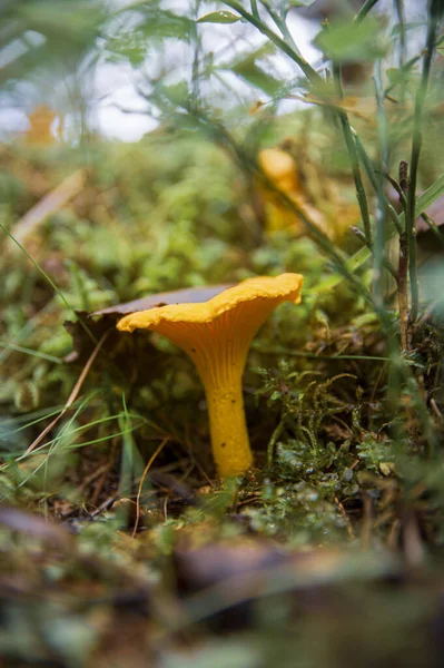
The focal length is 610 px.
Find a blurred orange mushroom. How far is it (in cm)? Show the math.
Pixel: (299, 195)
Endpoints: (258, 161), (345, 231)
Size in the image = √((345 - 258)² + (231 - 161)²) = 112 px
True size ≈ 4.7 cm
Depth = focal length · true size / size in the image = 610 · 4.7 / 112 = 25.6 cm
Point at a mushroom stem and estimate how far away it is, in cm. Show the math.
Pixel: (228, 429)
Endpoints: (223, 385), (234, 474)
Size in the image = √((234 - 223)² + (474 - 385)²) = 90 px
True size ≈ 2.6 cm
Depth = focal length · true size / size in the image = 610 · 2.6 / 90 = 17.6 cm
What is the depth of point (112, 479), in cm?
18.8
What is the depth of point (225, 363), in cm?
17.9
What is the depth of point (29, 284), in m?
0.25
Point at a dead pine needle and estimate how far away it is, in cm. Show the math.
Pixel: (71, 395)
Endpoints: (29, 453), (110, 330)
Size in the image = √((110 - 29)² + (453 - 330)²) = 147 px
True size ≈ 4.6 cm
Depth = focal length · true size / size in the image = 610 · 4.6 / 147 = 19.1 cm
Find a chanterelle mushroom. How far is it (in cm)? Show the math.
Pixel: (222, 352)
Endpoints: (219, 474), (226, 290)
Size in the image = √((226 - 219)² + (474 - 290)²) = 184 px
True size ≈ 5.2 cm
Depth = focal length · true size / size in the image = 610 · 5.2 / 184 = 17.2 cm
